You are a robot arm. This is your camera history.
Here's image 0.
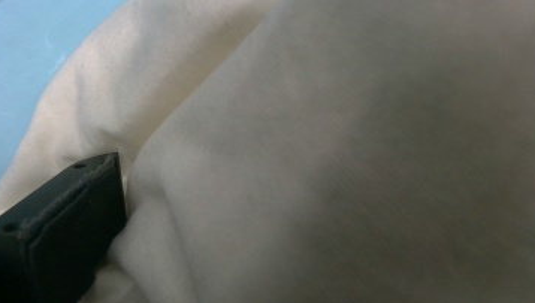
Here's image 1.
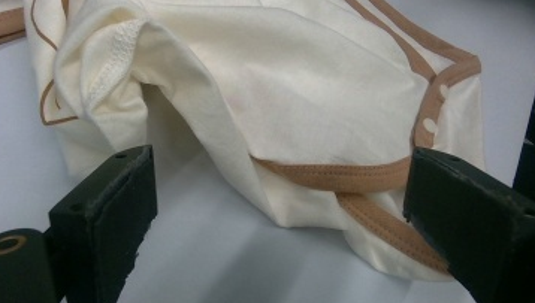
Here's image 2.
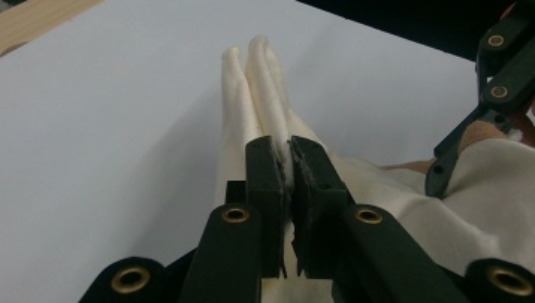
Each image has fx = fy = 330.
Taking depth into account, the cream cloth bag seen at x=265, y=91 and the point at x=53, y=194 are 16.9 cm apart.
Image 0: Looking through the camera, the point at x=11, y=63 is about 12.7 cm away.
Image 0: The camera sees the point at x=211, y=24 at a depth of 8.9 cm.
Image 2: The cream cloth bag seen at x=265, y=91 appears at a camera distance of 13.8 cm.
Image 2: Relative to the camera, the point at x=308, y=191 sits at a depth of 7.9 cm.
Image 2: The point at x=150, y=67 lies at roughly 29.9 cm from the camera.
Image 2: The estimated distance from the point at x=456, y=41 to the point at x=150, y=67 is 47.7 cm.
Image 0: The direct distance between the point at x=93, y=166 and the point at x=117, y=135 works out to 1.5 cm.
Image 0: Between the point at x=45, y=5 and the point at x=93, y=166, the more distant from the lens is the point at x=45, y=5.
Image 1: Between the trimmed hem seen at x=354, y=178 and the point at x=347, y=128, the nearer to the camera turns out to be the trimmed hem seen at x=354, y=178.
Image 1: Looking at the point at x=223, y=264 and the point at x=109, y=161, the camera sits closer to the point at x=109, y=161.
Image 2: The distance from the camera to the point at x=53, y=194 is 21.0 cm.
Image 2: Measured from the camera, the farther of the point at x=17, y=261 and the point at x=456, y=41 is the point at x=456, y=41.
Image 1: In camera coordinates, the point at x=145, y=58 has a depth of 9.7 cm.
